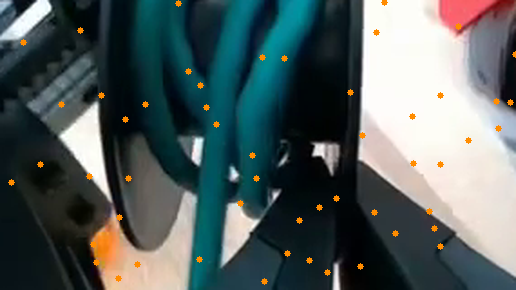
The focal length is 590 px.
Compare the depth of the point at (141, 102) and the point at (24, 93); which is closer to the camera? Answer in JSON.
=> {"value": "point at (141, 102)"}
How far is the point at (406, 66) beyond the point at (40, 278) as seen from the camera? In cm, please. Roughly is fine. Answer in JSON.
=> {"value_cm": 21}
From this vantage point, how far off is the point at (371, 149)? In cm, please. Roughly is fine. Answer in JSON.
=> {"value_cm": 30}
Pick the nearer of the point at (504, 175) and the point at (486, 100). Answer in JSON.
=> {"value": "point at (486, 100)"}
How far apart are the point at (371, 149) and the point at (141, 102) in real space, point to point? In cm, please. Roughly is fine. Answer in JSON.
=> {"value_cm": 21}
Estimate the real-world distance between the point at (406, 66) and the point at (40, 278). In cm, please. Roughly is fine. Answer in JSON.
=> {"value_cm": 25}
